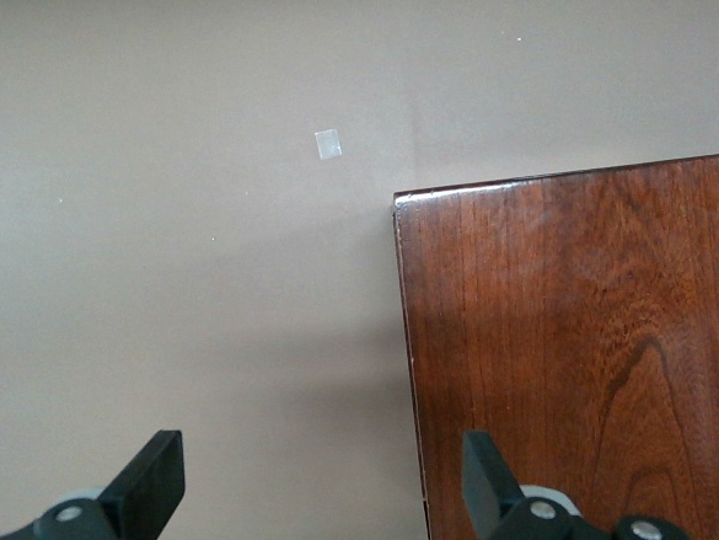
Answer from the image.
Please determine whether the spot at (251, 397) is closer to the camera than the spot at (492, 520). no
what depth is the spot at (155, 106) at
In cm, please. 52.3 cm
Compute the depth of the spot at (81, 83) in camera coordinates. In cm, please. 52.5 cm
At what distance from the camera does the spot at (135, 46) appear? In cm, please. 51.9 cm
